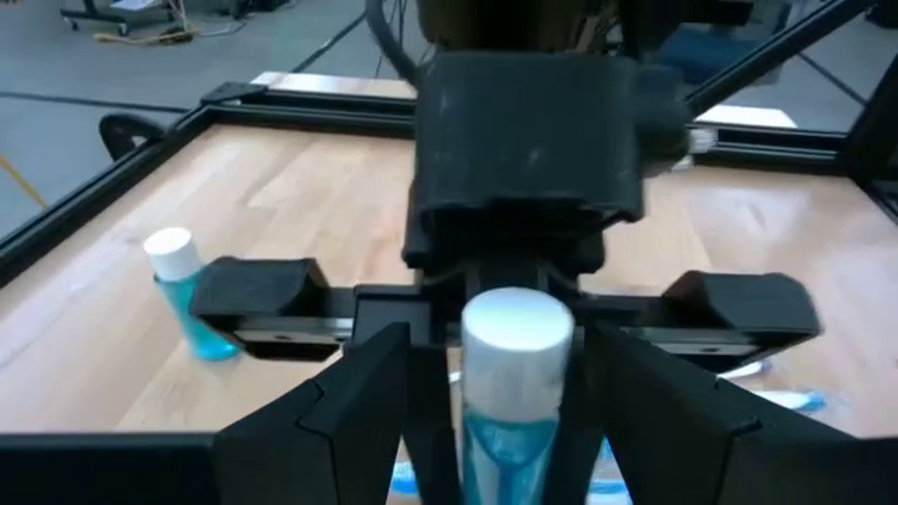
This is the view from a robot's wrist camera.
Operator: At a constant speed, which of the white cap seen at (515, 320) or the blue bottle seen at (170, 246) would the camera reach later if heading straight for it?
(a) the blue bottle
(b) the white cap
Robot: (a)
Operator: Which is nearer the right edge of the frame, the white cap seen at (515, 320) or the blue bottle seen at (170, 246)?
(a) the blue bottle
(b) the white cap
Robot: (b)
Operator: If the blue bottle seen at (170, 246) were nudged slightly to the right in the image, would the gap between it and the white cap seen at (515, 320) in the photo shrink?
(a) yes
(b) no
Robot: (a)
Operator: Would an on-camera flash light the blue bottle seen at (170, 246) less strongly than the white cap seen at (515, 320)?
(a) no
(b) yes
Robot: (b)
